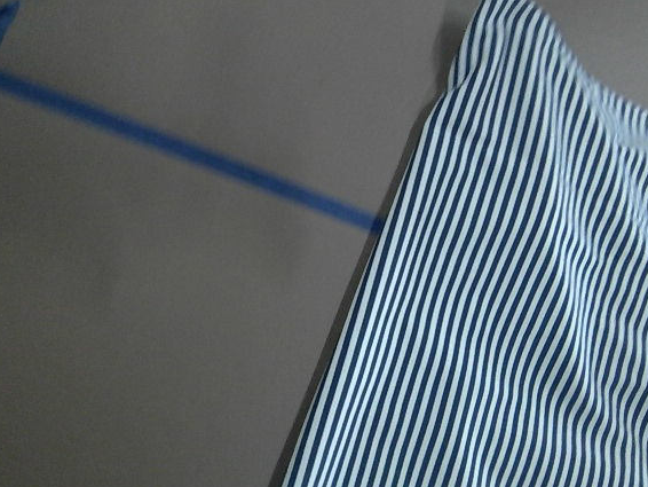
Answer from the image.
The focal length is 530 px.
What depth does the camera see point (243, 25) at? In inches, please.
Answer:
I'd estimate 10.8 inches.
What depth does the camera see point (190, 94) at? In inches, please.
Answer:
I'd estimate 10.4 inches.
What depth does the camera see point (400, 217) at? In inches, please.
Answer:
I'd estimate 11.0 inches.
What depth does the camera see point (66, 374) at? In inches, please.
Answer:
I'd estimate 9.5 inches.
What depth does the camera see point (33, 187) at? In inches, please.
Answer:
I'd estimate 9.6 inches.
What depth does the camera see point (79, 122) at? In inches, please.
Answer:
I'd estimate 9.9 inches.
